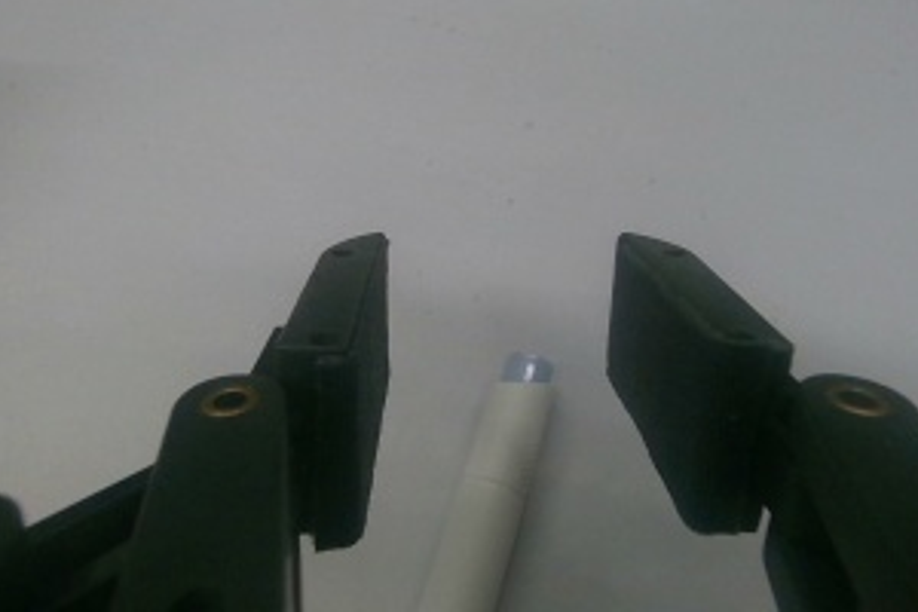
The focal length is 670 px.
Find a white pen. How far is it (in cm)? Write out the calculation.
Location: (475, 543)
Endpoints: (464, 479), (526, 498)
Apparent span = √((526 − 464)² + (498 − 479)²) = 65 px
Physical span ≈ 1.2 cm
Distance = focal length × physical span / apparent span = 670 × 1.2 / 65 = 12.4 cm
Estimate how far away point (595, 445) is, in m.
0.136
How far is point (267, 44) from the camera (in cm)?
22.7
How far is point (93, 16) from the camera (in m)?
0.248
